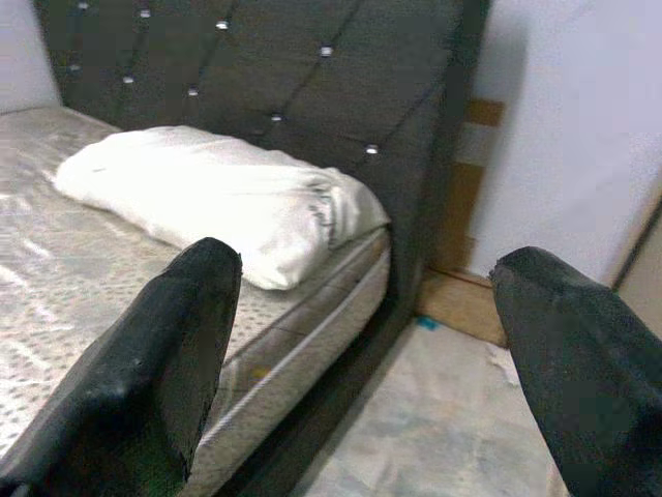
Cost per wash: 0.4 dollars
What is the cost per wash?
The cost per wash is 0.4 dollars.
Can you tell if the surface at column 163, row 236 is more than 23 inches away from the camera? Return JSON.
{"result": true}
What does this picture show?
It shows a bed in a room, seen from between two dark gripper fingers.
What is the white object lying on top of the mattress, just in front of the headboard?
It is a pillow.
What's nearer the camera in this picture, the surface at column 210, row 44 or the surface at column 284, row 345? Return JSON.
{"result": "surface at column 284, row 345"}
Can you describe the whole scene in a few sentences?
A bed with a bare, patterned mattress stands against a dark, tufted headboard with shiny buttons, and a white pillow lies on it. To the right are a pale floor and a light-coloured wall, with some brown material beside the headboard. Two dark gripper fingers reach into the view from the bottom left and the right.
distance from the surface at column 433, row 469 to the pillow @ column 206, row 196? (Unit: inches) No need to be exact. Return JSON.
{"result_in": 29}
